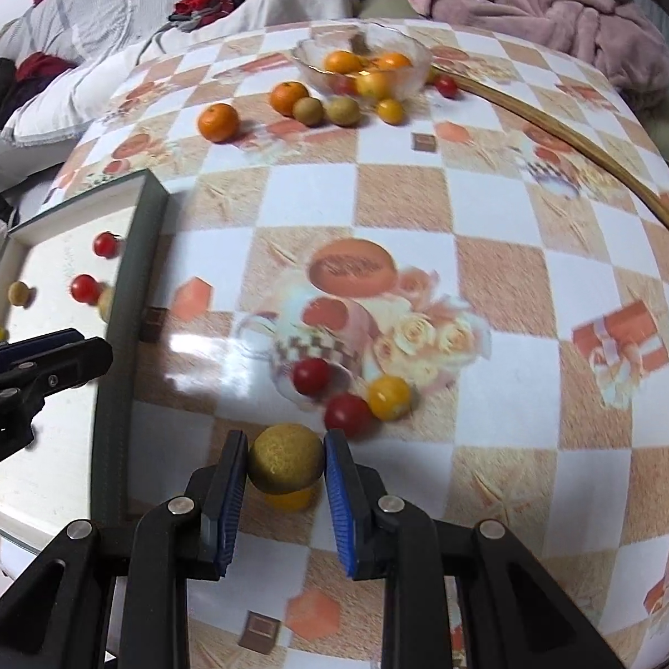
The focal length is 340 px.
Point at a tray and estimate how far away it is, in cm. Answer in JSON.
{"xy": [68, 475], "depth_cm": 19.9}
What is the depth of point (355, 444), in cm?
16.8
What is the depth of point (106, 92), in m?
0.76
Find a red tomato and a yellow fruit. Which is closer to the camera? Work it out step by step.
Red tomato: at (312, 372), depth ≈ 16.8 cm
Yellow fruit: at (342, 112), depth ≈ 22.1 cm
Comparison: 16.8 < 22.1
Closer: red tomato
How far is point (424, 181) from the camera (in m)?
0.20
